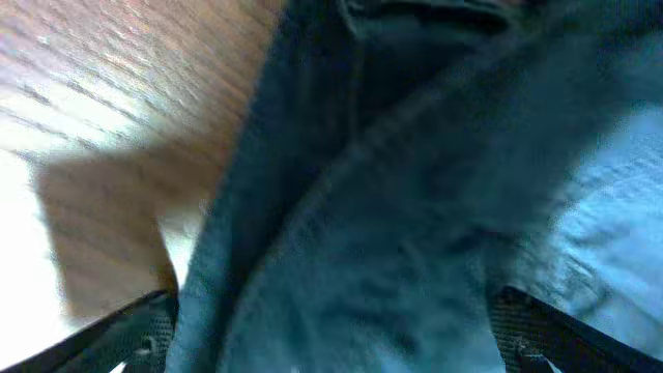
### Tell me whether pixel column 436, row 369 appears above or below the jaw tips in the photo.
Below.

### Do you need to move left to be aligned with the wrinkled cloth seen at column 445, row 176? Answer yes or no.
No.

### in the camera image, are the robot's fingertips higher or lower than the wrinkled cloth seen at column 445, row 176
Lower.

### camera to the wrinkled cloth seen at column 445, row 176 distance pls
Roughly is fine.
Approx. 12 cm.

